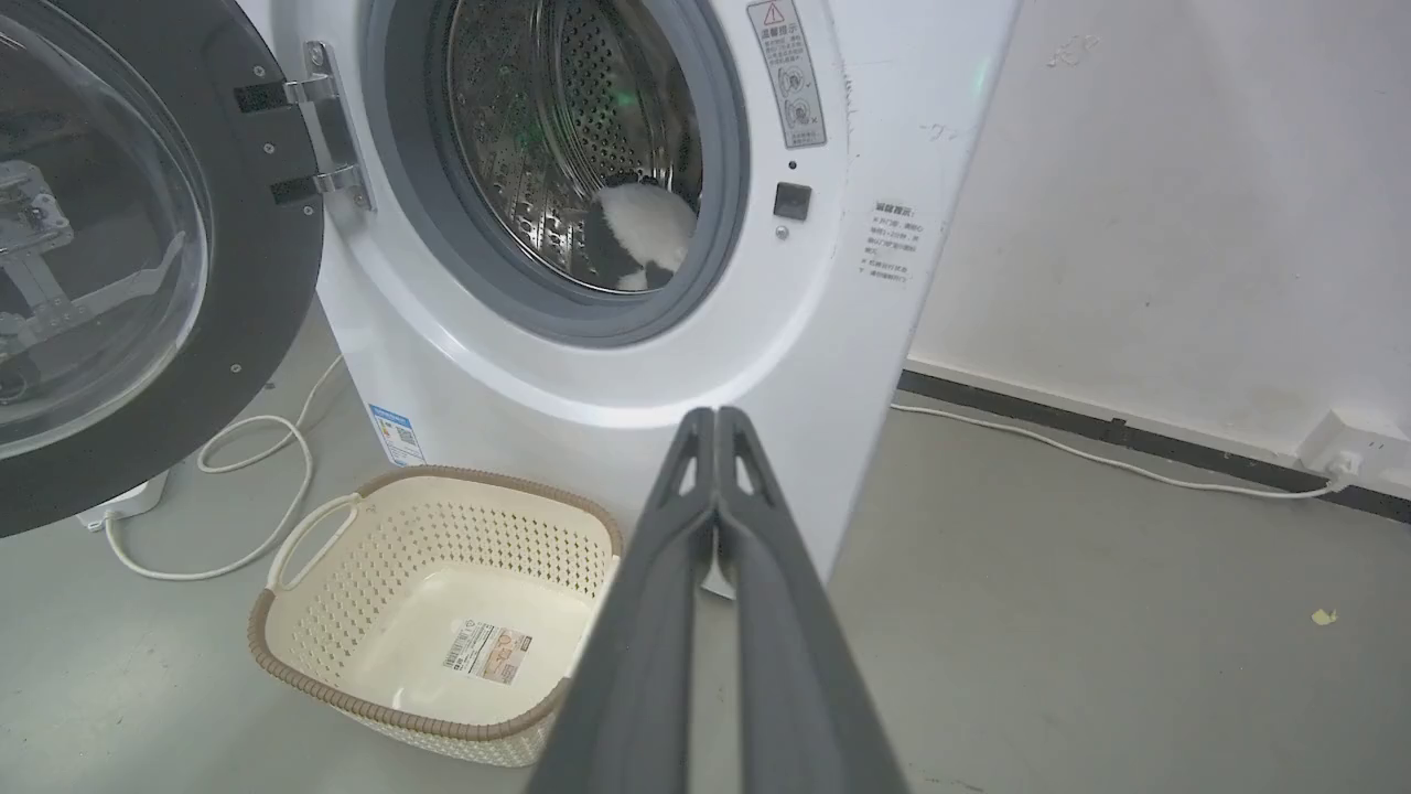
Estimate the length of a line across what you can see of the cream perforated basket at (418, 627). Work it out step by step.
Physical span ≈ 25.1 cm
Opposite edges: (377, 730), (482, 472)
Apparent span = √((482 − 377)² + (730 − 472)²) = 279 px
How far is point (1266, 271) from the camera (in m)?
0.670
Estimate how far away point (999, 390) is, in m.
0.896
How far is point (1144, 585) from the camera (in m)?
0.676
